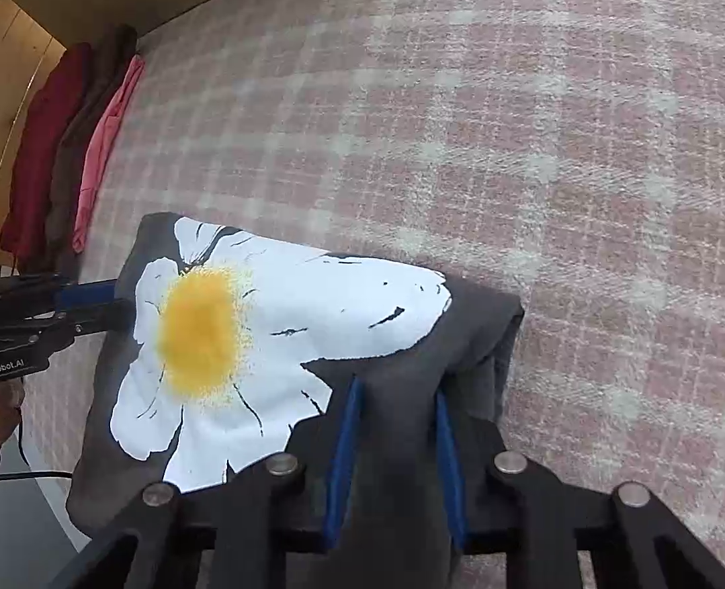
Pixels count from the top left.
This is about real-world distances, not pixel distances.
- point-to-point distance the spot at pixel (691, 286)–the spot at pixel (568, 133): 8 cm
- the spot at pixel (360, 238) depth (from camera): 19 cm
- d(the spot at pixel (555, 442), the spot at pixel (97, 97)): 48 cm
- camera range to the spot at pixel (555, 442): 13 cm
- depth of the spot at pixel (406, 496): 12 cm
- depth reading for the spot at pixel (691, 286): 11 cm
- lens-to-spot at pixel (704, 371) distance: 10 cm
